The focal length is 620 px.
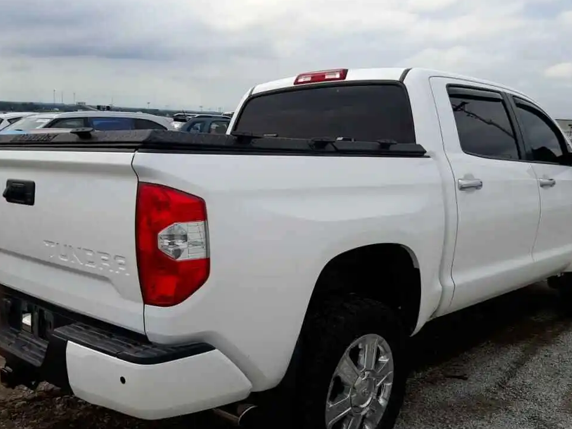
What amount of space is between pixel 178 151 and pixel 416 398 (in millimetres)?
2367

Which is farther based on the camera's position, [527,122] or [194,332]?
[527,122]

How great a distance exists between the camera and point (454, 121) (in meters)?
3.58

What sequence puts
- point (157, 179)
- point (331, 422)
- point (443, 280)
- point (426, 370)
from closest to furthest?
point (157, 179), point (331, 422), point (443, 280), point (426, 370)

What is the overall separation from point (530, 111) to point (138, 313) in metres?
3.52

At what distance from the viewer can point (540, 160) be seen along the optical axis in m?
4.36

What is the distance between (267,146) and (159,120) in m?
11.8

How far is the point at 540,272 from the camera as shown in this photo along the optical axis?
433cm

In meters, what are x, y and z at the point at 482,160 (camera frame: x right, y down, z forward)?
(1.16, -0.32, 3.66)

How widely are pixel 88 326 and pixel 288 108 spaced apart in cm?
218

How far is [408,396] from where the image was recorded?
3.74 m

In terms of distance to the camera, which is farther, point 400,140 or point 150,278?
point 400,140

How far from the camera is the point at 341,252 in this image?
260cm

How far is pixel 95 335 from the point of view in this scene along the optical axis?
228cm

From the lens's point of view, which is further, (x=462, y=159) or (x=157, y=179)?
(x=462, y=159)

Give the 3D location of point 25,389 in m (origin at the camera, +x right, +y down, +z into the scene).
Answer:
(-1.56, 1.05, 3.70)

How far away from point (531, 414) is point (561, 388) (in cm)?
51

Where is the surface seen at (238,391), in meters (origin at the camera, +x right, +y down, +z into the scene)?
(-0.18, 0.66, 2.29)

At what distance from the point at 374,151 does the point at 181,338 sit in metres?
1.31

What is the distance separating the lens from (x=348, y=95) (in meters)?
3.76

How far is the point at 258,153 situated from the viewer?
2.38 meters

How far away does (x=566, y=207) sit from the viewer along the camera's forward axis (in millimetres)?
4558

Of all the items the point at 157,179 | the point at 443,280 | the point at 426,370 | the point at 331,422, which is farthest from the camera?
the point at 426,370
